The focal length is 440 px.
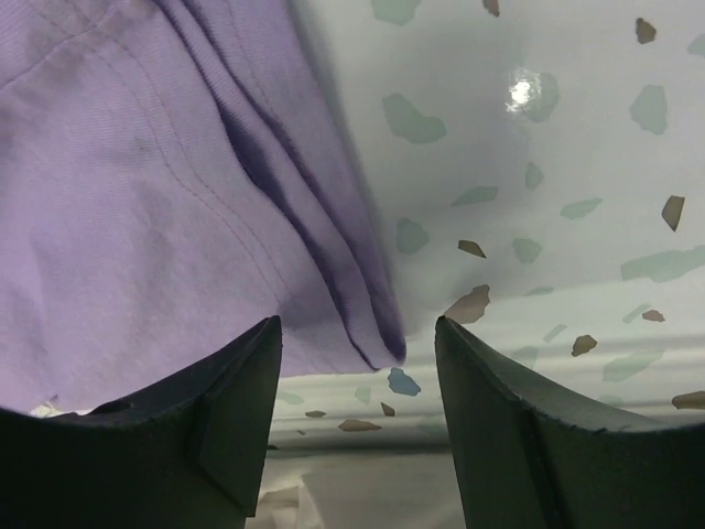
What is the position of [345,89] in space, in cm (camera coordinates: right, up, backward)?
(-0.4, 4.6, -10.9)

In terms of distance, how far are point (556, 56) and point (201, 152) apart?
92 millimetres

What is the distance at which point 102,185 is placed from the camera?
0.127 meters

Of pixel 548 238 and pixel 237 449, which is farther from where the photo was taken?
pixel 548 238

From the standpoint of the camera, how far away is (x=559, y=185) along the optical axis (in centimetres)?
12.1

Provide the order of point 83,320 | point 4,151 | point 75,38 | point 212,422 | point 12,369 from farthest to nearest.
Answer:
point 12,369
point 83,320
point 4,151
point 75,38
point 212,422

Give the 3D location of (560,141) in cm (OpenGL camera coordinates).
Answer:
(5.2, 3.4, -11.3)

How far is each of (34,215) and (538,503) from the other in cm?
15.9

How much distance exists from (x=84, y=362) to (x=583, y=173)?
19.0cm

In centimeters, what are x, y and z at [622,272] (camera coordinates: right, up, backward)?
(8.5, 0.0, -14.0)

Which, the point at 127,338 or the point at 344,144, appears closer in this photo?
the point at 344,144

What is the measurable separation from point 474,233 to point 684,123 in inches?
2.32

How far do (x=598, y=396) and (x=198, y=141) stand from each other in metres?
0.183

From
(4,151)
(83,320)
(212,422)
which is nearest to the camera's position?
(212,422)

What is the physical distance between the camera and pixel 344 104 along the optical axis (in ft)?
0.364

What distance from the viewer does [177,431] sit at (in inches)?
2.54

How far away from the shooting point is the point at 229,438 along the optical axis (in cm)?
8.9

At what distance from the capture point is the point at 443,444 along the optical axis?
21.9cm

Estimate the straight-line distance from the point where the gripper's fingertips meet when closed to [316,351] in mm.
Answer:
20

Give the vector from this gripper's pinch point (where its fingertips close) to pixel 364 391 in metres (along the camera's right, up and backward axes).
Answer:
(0.003, -0.037, -0.048)

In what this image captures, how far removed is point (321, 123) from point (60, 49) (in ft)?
0.212

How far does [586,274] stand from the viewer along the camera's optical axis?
0.141m

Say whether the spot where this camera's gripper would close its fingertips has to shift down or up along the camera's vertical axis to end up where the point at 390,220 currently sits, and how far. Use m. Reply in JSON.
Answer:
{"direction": "up", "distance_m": 0.033}

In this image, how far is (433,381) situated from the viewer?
0.188 m

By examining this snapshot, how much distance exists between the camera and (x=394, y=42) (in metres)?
0.100

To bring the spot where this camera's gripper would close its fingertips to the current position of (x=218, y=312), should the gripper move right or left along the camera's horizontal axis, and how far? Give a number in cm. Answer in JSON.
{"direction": "left", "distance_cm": 5.0}

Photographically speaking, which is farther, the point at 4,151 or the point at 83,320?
the point at 83,320
